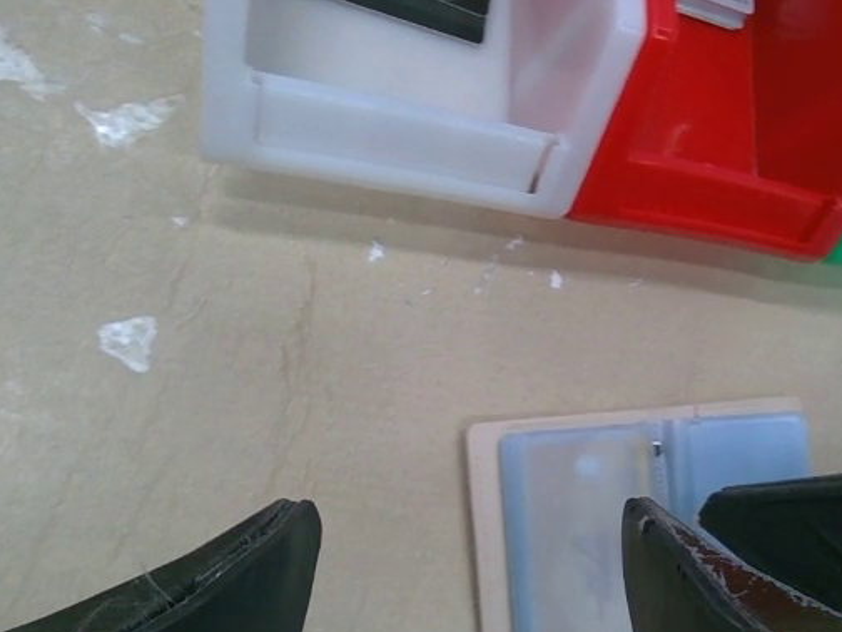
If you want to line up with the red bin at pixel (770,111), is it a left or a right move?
right

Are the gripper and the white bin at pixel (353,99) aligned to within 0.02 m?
no

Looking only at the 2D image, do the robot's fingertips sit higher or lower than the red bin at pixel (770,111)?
lower

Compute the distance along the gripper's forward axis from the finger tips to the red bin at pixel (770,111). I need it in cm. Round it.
22 cm

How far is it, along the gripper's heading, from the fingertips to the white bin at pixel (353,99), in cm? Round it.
12 cm

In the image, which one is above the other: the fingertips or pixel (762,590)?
the fingertips

